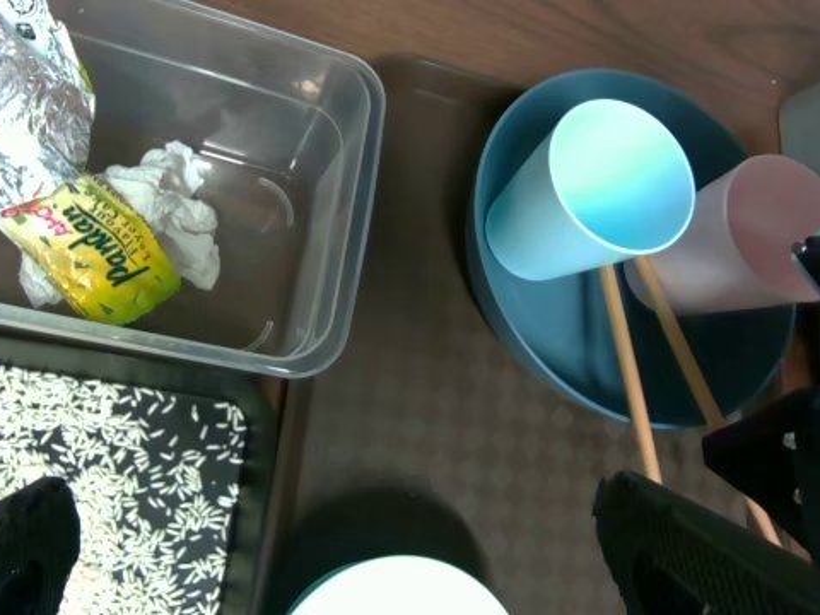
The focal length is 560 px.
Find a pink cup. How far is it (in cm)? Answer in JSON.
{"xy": [726, 270], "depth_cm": 26.3}
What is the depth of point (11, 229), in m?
0.23
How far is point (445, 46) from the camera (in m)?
0.35
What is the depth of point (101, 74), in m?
0.24
